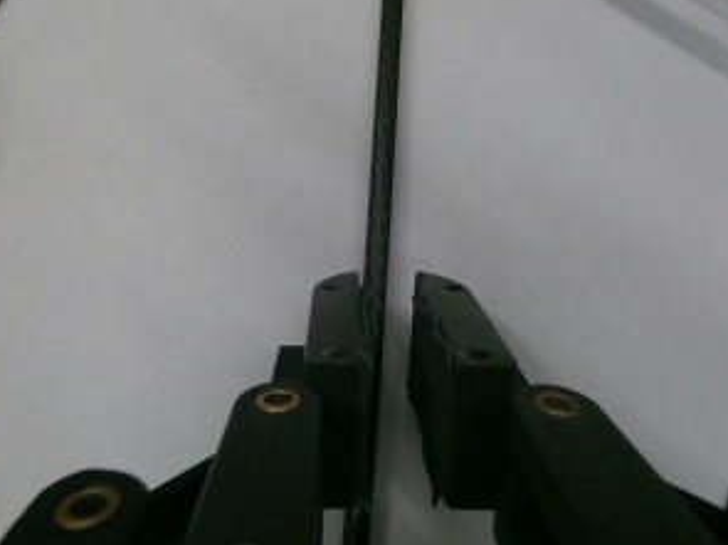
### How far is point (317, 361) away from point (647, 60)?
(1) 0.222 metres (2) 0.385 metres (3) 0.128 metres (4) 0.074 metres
(3) 0.128 metres

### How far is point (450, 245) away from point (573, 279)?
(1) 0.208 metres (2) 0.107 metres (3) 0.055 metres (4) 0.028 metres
(4) 0.028 metres

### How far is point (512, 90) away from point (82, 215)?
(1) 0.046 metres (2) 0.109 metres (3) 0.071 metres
(2) 0.109 metres

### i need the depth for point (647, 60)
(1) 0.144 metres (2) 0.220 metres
(1) 0.144 metres

